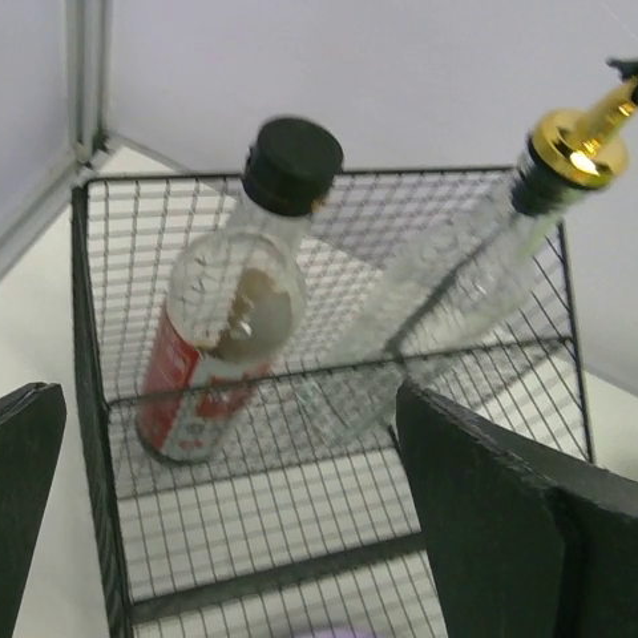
Query: If a text caption were centered exactly between the gold pourer at column 578, row 148 and the black-capped bottle at column 229, row 332, on which side of the caption would the black-capped bottle at column 229, row 332 be: right or left?
Result: left
Query: If someone said the black-capped bottle at column 229, row 332 is to the right of the gold pourer at column 578, row 148 in this photo, would they be wrong?
Result: yes
Query: If the items were listed from top to bottom as they appear in the image, would the gold pourer at column 578, row 148 come before the black-capped bottle at column 229, row 332?
Result: yes
